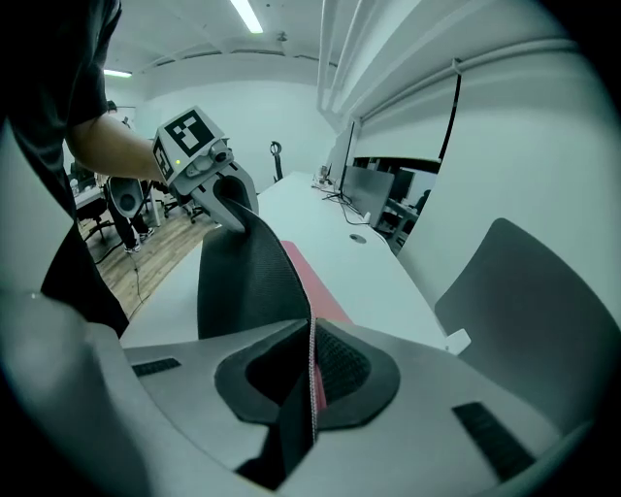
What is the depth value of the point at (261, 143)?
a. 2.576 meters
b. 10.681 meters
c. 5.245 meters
a.
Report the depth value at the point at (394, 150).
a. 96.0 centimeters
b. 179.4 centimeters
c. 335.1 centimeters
a.
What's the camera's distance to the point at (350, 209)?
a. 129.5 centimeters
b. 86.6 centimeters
b.
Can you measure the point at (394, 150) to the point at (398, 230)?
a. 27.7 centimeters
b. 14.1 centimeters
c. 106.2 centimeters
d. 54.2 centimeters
c.
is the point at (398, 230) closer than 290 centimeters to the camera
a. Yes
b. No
a.
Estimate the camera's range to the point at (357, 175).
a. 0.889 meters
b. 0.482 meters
a.
